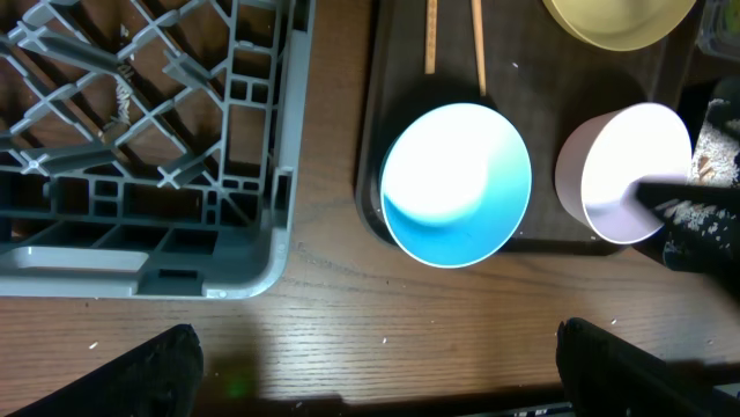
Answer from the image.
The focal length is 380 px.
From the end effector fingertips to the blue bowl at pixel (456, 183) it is 0.240 m.
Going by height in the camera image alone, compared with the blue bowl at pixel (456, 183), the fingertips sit lower.
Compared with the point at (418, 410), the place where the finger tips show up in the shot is higher.
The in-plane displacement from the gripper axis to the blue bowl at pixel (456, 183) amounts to 0.071 m right and 0.048 m down.
